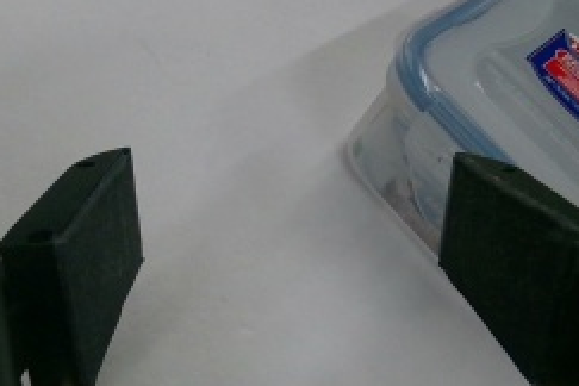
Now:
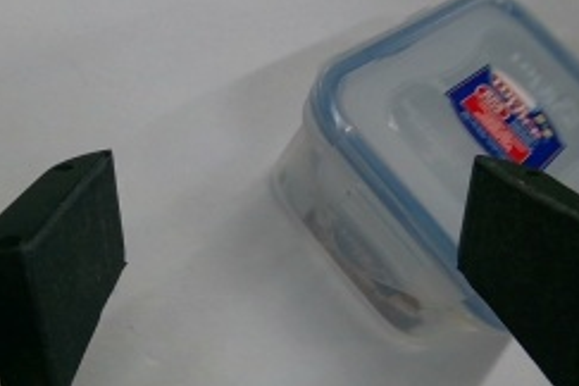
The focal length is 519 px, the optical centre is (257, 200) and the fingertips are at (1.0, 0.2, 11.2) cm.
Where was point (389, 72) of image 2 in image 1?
[470, 37]
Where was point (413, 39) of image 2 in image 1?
[488, 5]
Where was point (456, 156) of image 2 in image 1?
[544, 118]
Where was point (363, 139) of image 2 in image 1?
[454, 103]
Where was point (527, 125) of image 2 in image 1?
out of view
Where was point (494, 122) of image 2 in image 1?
[577, 85]
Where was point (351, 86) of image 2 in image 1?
[436, 52]
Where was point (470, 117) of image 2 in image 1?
[553, 81]
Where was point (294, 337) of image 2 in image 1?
[378, 308]
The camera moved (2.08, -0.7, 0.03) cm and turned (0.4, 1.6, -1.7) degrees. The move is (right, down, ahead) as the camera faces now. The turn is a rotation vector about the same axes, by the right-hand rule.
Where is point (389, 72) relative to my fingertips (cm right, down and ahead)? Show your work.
Same point in image 1: (470, 37)
Lens distortion: small
Corrected for the turn = (470, 37) rotated by (-0.4, -1.6, 1.7) degrees = (457, 49)
Parallax in x = 457 − 389 = 68 px
Pixels from centre = 457 − 257 = 200 px
Depth = (focal length × move right − pixels from centre × move ahead) / parallax = (519 × 2.08 − 200 × 0.03) / 68 = (1079.52 − 6) / 68 = 1073.52 / 68 = 15.8 cm
Right of the camera = (x − centre x) × depth / focal length = (389 − 257) × 15.8 / 519 = 4.0 cm
Down from the camera = (y − centre y) × depth / focal length = (72 − 200) × 15.8 / 519 = -3.9 cm
Offset = (right, down, depth) − fingertips = (4.0, -3.9, 15.8) − (1.0, 0.2, 11.2) = (3.0, -4.1, 4.6) cm
Between the fingers? no
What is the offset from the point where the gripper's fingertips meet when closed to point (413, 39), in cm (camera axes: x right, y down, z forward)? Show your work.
Same point in image 1: (488, 5)
Lens distortion: small
Corrected for the turn = (488, 5) rotated by (-0.4, -1.6, 1.7) degrees = (476, 18)
Parallax in x = 476 − 413 = 63 px
Pixels from centre = 476 − 257 = 219 px
Depth = (focal length × move right − pixels from centre × move ahead) / parallax = (519 × 2.08 − 219 × 0.03) / 63 = (1079.52 − 6.57) / 63 = 1072.95 / 63 = 17.0 cm
Right of the camera = (x − centre x) × depth / focal length = (413 − 257) × 17.0 / 519 = 5.1 cm
Down from the camera = (y − centre y) × depth / focal length = (39 − 200) × 17.0 / 519 = -5.3 cm
Offset = (right, down, depth) − fingertips = (5.1, -5.3, 17.0) − (1.0, 0.2, 11.2) = (4.1, -5.5, 5.8) cm
Between the fingers? no
